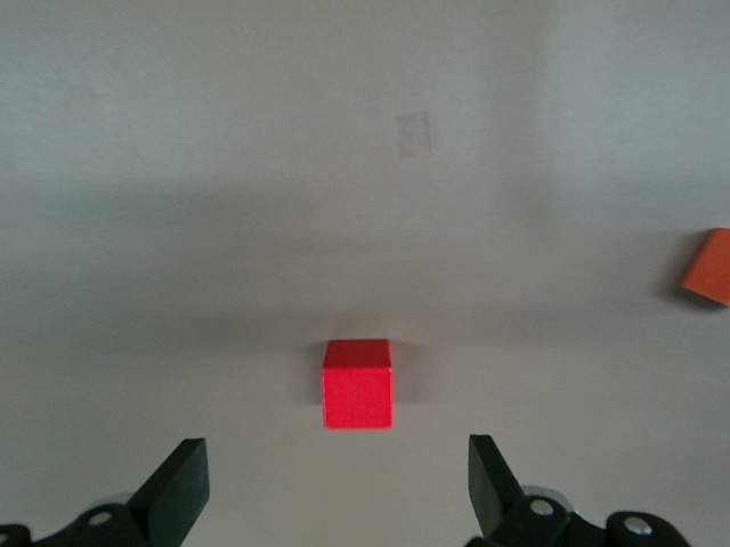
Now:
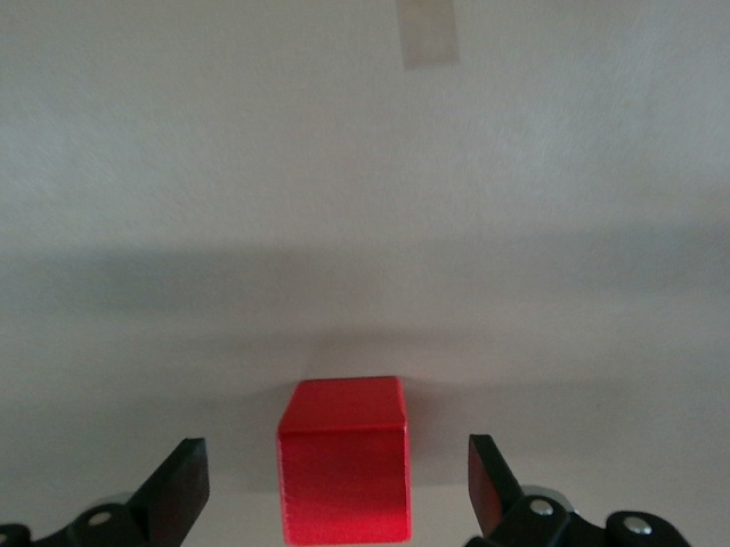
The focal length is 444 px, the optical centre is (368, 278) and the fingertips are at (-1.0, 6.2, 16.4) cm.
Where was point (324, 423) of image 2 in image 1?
[346, 365]
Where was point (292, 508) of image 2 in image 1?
[329, 409]
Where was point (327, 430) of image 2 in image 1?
[349, 369]
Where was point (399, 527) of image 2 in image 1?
[386, 421]
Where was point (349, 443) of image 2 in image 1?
[360, 377]
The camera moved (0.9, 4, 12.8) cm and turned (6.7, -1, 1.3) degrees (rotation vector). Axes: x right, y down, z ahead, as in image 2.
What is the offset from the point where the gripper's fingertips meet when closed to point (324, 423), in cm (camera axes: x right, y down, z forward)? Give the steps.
Match in image 1: (346, 365)
Lens distortion: small
Corrected for the turn = (346, 365) rotated by (-6.7, 1, -1.3) degrees = (356, 421)
Shift in x = 356 − 324 = 32 px
Pixels from centre = 356 − 368 = -12 px
Depth = (focal length × move right − pixels from centre × move ahead) / shift = (444 × 0.9 − (-12) × 12.8) / 32 = (399.6 − (-153.6)) / 32 = 553.2 / 32 = 17.3 cm
Right of the camera = (x − centre x) × depth / focal length = (324 − 368) × 17.3 / 444 = -1.7 cm
Down from the camera = (y − centre y) × depth / focal length = (423 − 278) × 17.3 / 444 = 5.6 cm
Offset = (right, down, depth) − fingertips = (-1.7, 5.6, 17.3) − (-1.0, 6.2, 16.4) = (-0.7, -0.6, 0.9) cm
Would the fingertips close on that exact spot? maybe
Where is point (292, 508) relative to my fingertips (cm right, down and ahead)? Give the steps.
Match in image 1: (329, 409)
Lens distortion: small
Corrected for the turn = (329, 409) rotated by (-6.7, 1, -1.3) degrees = (339, 468)
Shift in x = 339 − 292 = 47 px
Pixels from centre = 339 − 368 = -29 px
Depth = (focal length × move right − pixels from centre × move ahead) / shift = (444 × 0.9 − (-29) × 12.8) / 47 = (399.6 − (-371.2)) / 47 = 770.8 / 47 = 16.4 cm
Right of the camera = (x − centre x) × depth / focal length = (292 − 368) × 16.4 / 444 = -2.8 cm
Down from the camera = (y − centre y) × depth / focal length = (508 − 278) × 16.4 / 444 = 8.5 cm
Offset = (right, down, depth) − fingertips = (-2.8, 8.5, 16.4) − (-1.0, 6.2, 16.4) = (-1.8, 2.3, 0.0) cm
Would the fingertips close on that exact spot? no
